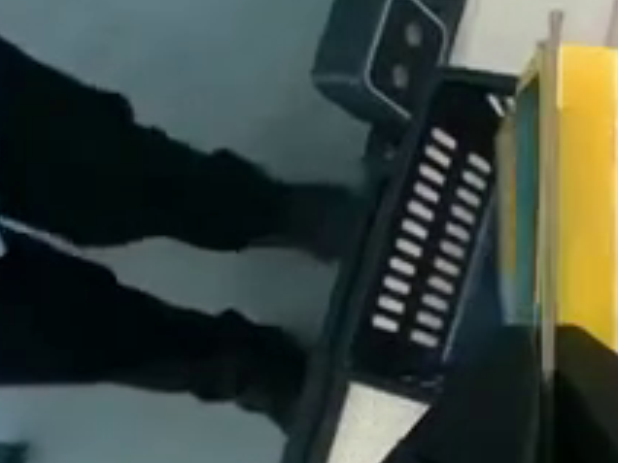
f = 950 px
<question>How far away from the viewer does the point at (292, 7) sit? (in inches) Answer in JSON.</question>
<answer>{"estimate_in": 60.1}</answer>
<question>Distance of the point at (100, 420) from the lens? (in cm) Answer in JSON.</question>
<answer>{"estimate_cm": 151.3}</answer>
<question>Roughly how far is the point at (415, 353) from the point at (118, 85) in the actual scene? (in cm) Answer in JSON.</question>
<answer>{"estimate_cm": 142.5}</answer>
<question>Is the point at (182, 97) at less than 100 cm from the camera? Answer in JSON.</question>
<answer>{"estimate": false}</answer>
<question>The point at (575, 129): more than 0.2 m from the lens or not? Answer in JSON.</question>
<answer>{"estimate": false}</answer>
